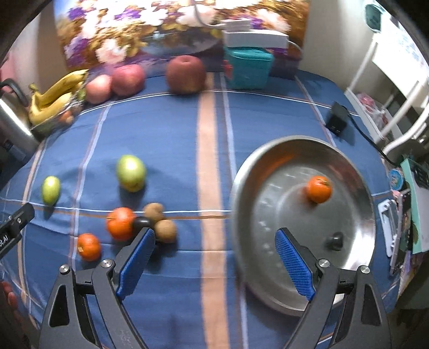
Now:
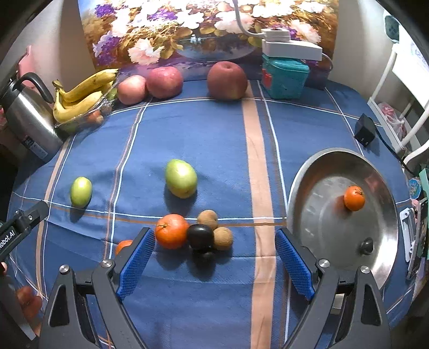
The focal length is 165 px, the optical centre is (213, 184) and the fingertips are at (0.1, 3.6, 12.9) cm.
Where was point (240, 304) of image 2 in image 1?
[190, 300]
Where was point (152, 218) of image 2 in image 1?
[108, 212]
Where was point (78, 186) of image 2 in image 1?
[47, 184]
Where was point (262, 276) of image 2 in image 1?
[211, 271]
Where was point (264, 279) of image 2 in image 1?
[213, 275]
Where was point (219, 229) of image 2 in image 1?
[161, 222]
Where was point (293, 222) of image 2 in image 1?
[239, 215]
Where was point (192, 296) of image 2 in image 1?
[143, 289]
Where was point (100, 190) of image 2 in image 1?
[68, 188]
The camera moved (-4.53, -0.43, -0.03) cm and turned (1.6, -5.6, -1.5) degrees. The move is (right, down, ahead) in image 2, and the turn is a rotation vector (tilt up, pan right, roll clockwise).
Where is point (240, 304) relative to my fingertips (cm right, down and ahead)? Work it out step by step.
Match in image 1: (190, 300)
Lens distortion: too large to triangulate
Depth by eye: about 15.0 cm
Right of the camera: about 3.0 cm
Down from the camera: about 13.7 cm
Offset = (right, down, depth) - fingertips = (3.0, 13.7, 15.0) - (0.1, 3.6, 12.9) = (2.9, 10.1, 2.1) cm
Between the fingers? no
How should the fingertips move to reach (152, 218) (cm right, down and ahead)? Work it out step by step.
Match in image 1: (108, 212)
Lens distortion: too large to triangulate
Depth by eye: about 19.9 cm
Right of the camera: about -7.9 cm
Down from the camera: about 4.4 cm
Offset = (right, down, depth) - fingertips = (-7.9, 4.4, 19.9) - (0.1, 3.6, 12.9) = (-8.0, 0.8, 7.0) cm
Between the fingers? no
